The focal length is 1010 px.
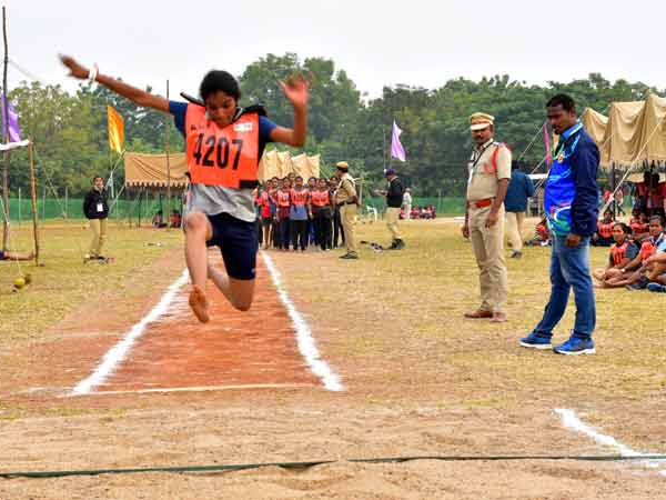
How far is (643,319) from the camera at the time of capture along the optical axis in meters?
12.3

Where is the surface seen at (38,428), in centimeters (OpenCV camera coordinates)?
(-189, 114, 643)

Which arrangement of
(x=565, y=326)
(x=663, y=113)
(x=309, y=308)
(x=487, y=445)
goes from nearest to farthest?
(x=487, y=445) < (x=565, y=326) < (x=309, y=308) < (x=663, y=113)

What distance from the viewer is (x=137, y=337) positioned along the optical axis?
437 inches

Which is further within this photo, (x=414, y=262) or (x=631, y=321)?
(x=414, y=262)

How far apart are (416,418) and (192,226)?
1.93 meters

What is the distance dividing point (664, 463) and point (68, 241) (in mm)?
33327

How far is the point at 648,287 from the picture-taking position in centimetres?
1581

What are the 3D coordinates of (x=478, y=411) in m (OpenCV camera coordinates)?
(0.99, 1.10, 6.89)

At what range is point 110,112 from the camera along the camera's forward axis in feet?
101

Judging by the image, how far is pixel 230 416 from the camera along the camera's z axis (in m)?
6.73

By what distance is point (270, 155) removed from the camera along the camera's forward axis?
155ft

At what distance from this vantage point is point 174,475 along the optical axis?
16.8 feet

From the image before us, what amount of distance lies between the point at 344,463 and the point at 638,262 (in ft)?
40.1

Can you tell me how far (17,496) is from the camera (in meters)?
4.80

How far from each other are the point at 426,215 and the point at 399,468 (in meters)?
67.1

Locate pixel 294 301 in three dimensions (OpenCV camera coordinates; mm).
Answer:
(-560, 754, 14771)

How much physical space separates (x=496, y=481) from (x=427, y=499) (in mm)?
475

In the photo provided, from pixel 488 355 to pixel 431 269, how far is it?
1147 cm

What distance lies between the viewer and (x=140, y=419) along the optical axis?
665 centimetres

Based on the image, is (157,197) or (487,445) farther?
(157,197)

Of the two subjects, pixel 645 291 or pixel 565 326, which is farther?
pixel 645 291

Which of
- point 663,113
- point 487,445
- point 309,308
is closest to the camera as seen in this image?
point 487,445
